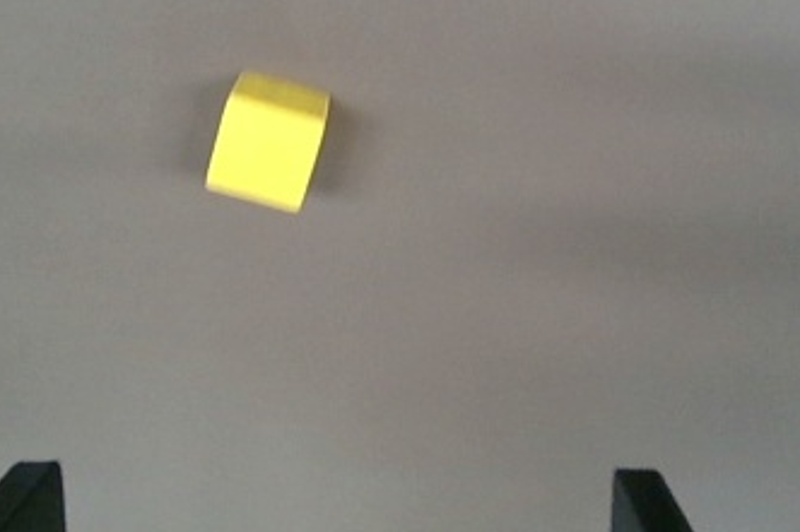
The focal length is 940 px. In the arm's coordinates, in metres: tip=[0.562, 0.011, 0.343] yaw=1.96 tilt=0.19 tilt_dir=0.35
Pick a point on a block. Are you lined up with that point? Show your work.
Block: at (268, 143)
Spot straight below the gripper: (385, 67)
Offset right in the picture: about -0.058 m
Offset up in the picture: about -0.027 m
Picture right, in the arm's axes = (cos(yaw), sin(yaw)) = (cos(1.96), sin(1.96)) = (-0.379, 0.925)
Picture up, in the arm's axes = (-sin(yaw), cos(yaw)) = (-0.925, -0.379)
Move = offset right * picture right + offset up * picture up = -0.058 * (-0.379, 0.925) + (-0.027) * (-0.925, -0.379) = (0.047, -0.043) m
New position = tip + move = (0.562, 0.011) + (0.047, -0.043) = (0.609, -0.032) m
Distance to move = sqrt(0.047^2 + (-0.043)^2) = 0.064 m
Lined up (within 0.02 m)? 0.064 >= 0.02, so no
